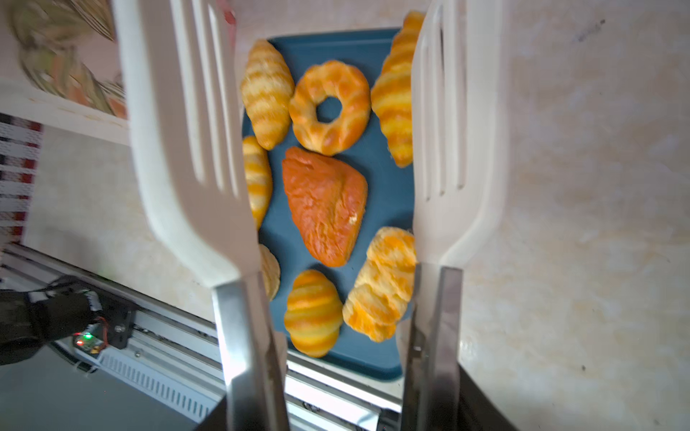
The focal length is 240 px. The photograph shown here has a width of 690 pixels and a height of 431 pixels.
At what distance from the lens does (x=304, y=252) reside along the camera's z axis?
1.032ft

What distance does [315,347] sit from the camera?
0.268 m

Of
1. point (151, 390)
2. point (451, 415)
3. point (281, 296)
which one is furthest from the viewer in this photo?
point (151, 390)

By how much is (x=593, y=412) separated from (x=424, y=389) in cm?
29.6

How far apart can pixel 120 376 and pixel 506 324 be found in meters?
0.579

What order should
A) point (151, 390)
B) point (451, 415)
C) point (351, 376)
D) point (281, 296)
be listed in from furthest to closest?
point (151, 390), point (281, 296), point (351, 376), point (451, 415)

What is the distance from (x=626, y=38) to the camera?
0.233m

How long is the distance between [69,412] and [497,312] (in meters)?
0.714

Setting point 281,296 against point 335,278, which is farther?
point 281,296

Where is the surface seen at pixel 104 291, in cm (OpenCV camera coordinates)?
(-41.5, 12.8, 40.7)

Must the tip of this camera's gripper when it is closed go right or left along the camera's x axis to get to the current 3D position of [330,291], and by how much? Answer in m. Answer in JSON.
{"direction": "left", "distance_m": 0.021}

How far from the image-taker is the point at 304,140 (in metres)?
0.295

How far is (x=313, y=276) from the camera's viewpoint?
287 mm

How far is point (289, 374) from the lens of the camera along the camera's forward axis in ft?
1.045

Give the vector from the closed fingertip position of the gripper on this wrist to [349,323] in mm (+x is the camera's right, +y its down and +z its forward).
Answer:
(1, 59, 158)

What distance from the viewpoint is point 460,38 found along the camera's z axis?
0.065m

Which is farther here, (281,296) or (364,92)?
(281,296)

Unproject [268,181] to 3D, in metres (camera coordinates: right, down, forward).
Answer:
(-0.105, -0.035, 0.315)

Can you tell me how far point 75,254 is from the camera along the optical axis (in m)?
0.451

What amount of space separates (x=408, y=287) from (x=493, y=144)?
0.197m

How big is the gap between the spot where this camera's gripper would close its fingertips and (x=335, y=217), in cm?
18.3

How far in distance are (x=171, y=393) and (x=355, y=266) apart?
34.8 cm

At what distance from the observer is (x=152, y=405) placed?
0.376m

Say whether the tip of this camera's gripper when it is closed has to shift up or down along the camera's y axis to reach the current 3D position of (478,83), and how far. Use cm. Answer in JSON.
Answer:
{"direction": "up", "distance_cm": 8.0}

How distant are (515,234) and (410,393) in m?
0.240

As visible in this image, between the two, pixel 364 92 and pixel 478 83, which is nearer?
pixel 478 83

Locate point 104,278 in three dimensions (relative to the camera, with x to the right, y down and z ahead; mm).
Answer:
(-435, 113, 428)
